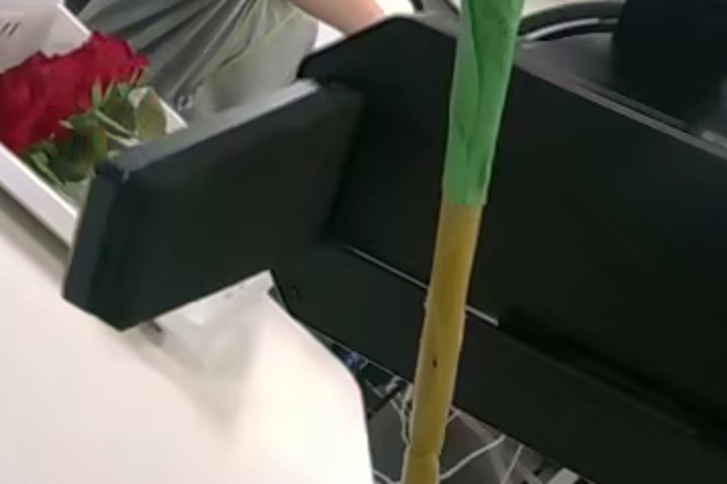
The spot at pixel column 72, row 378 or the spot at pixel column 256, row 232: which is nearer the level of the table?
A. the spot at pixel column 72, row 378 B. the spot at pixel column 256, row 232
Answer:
A.
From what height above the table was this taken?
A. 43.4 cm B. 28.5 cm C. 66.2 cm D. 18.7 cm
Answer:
B.
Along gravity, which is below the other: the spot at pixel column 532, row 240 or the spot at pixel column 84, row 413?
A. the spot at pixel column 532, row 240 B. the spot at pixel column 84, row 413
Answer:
B.
